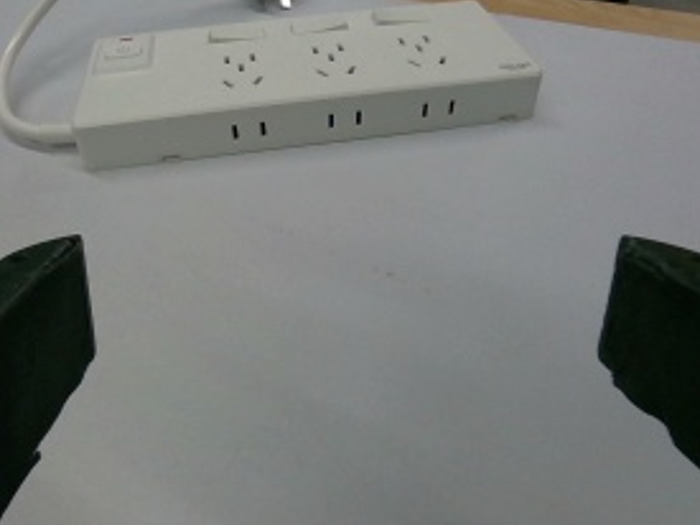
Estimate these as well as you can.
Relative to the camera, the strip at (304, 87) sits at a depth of 9.8 inches.
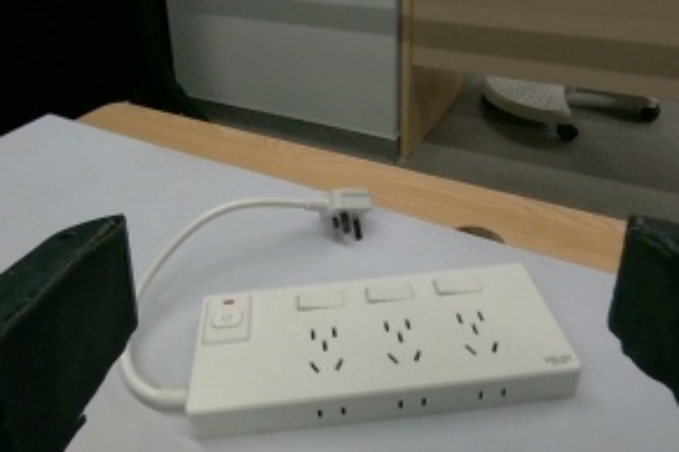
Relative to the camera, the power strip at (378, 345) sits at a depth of 11.4 inches.
